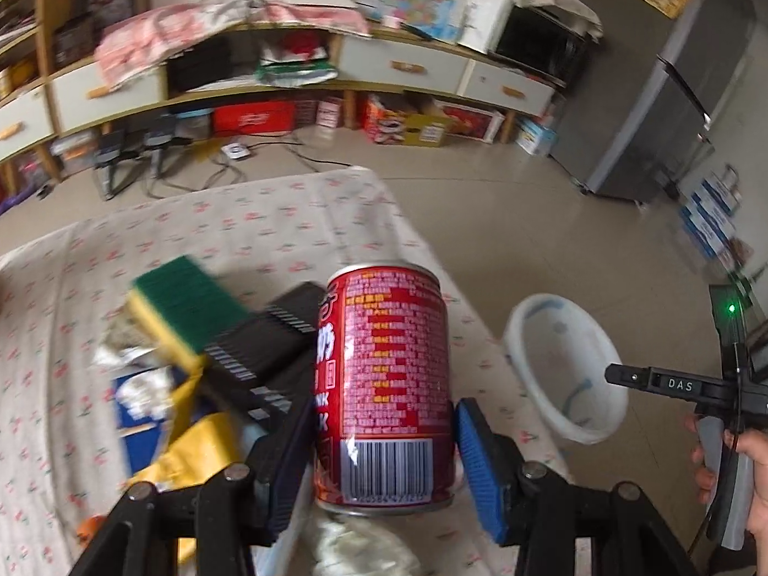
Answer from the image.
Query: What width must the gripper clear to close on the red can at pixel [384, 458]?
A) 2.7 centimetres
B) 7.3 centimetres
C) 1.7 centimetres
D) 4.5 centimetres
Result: D
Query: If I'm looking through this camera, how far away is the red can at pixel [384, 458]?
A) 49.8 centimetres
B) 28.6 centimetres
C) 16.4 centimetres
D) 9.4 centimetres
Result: D
